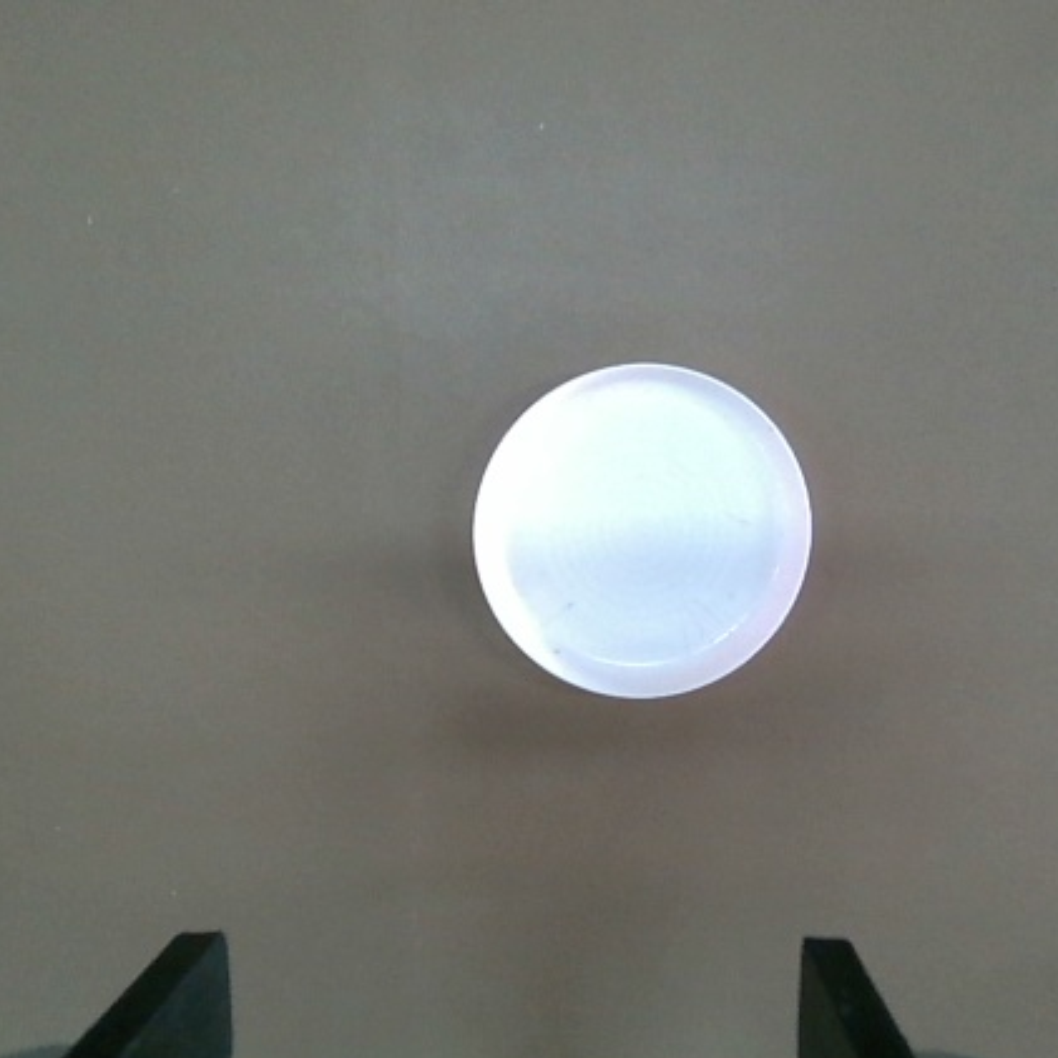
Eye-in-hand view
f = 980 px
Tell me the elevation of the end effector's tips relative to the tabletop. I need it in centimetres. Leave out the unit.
39.8
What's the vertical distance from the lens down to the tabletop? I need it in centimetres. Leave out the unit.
54.3
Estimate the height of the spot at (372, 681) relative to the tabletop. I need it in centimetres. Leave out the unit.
0.0
